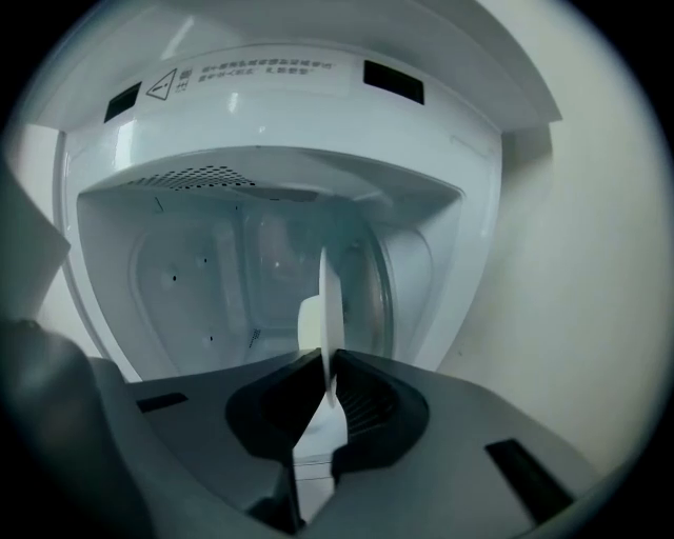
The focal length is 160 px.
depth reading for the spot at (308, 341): 5.0 inches
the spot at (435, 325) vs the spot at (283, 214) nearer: The spot at (435, 325)
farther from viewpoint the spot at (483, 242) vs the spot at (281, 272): The spot at (281, 272)
